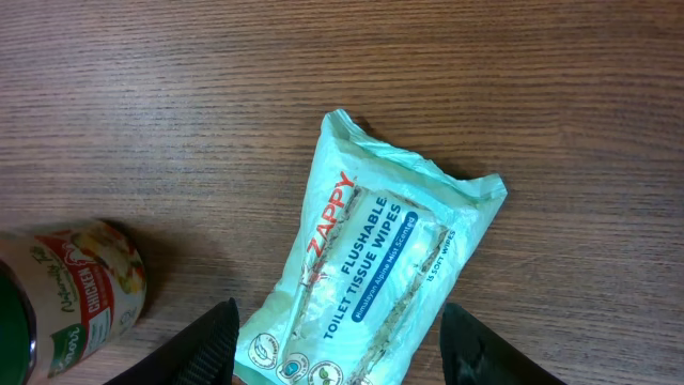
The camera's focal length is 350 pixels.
(1) If the wrist camera were rolled a half turn about its viewing axis before the shot, which side of the packet at (398,219) would the ribbed green lid at (17,325) appear on, right or left?
Solution: right
(2) A person stands opposite the camera, facing it. Is 'reach right from the ribbed green lid at (17,325)' the right advice for getting the packet at (398,219)?
Solution: no
(3) Counting pixel rows from the top of the image, which of the ribbed green lid at (17,325) or the packet at (398,219) has the lower row index?
Solution: the packet
